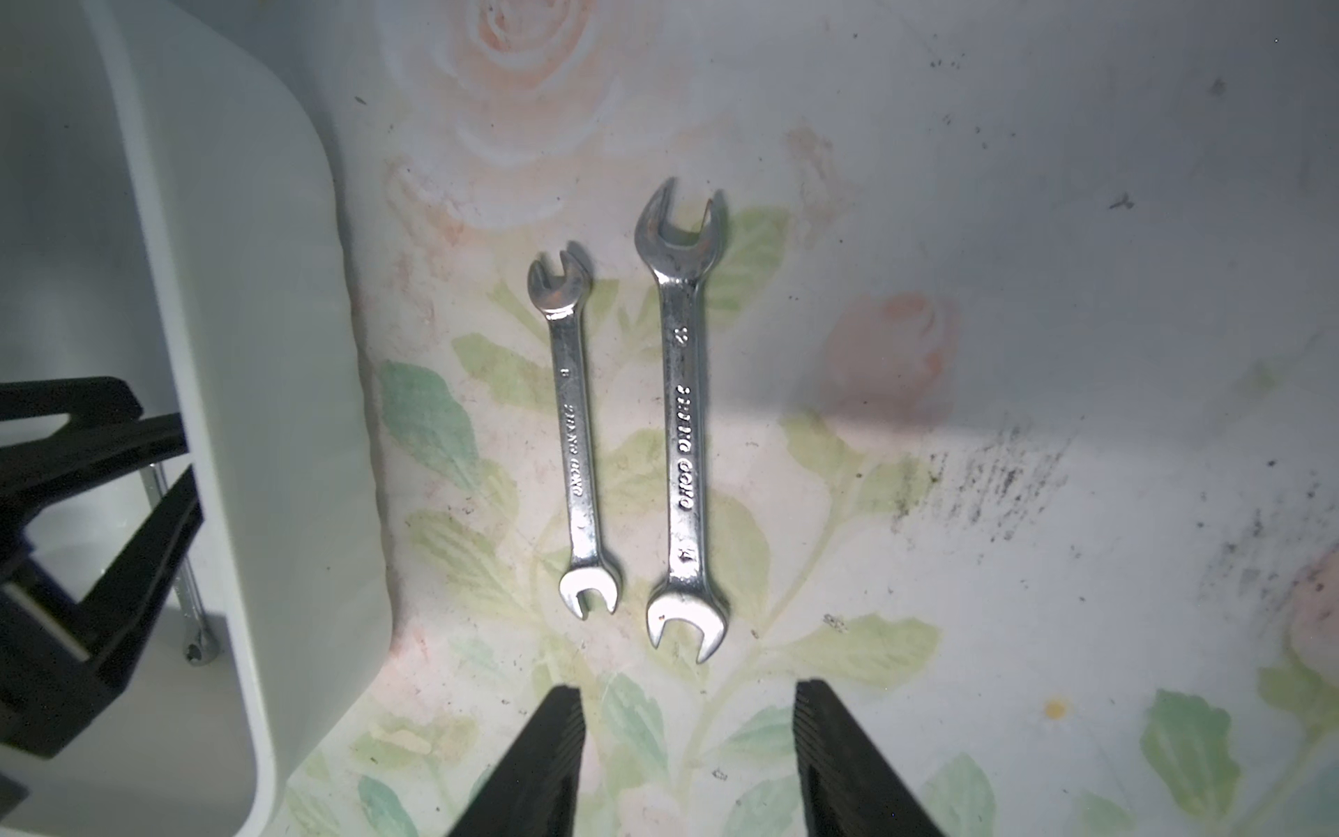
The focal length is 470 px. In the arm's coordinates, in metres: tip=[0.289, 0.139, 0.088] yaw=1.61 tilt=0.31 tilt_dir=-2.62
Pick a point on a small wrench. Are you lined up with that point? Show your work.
Small wrench: pixel (560, 294)
Going straight down, the gripper lands at: (705, 539)
Offset right in the picture ~ -0.050 m
Offset up in the picture ~ 0.079 m
Picture right, in the arm's axes = (cos(yaw), sin(yaw)) = (cos(1.61), sin(1.61)) = (-0.039, 0.999)
Picture up, in the arm's axes = (-sin(yaw), cos(yaw)) = (-0.999, -0.039)
Move = offset right * picture right + offset up * picture up = -0.050 * (-0.039, 0.999) + 0.079 * (-0.999, -0.039) = (-0.077, -0.053) m
New position = tip + move = (0.289, 0.139) + (-0.077, -0.053) = (0.212, 0.086) m
Length of the move = sqrt((-0.077)**2 + (-0.053)**2) = 0.093 m
Lined up (within 0.02 m)? 0.093 >= 0.02, so no
